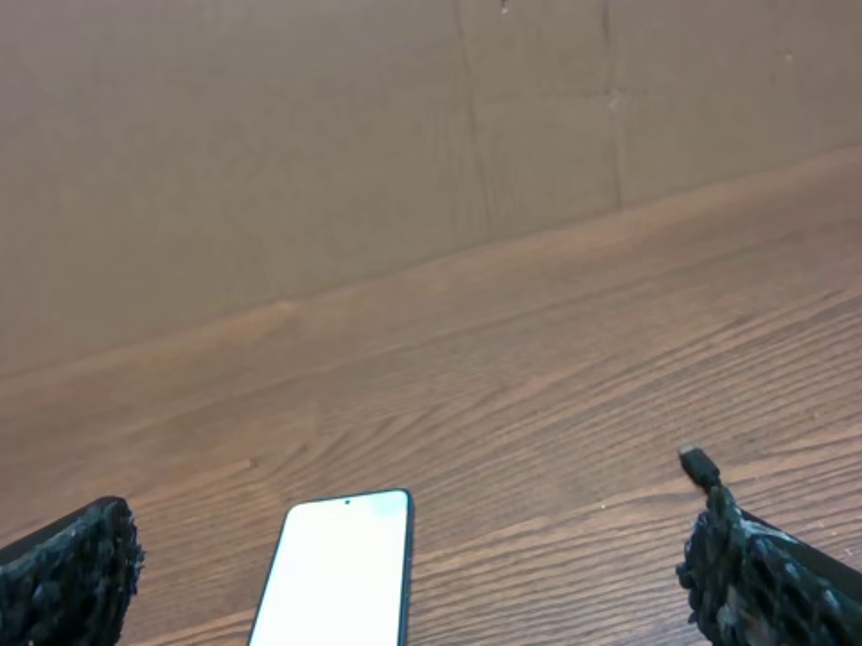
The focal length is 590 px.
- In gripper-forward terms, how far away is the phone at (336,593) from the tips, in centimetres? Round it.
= 13
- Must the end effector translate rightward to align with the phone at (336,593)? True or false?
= false
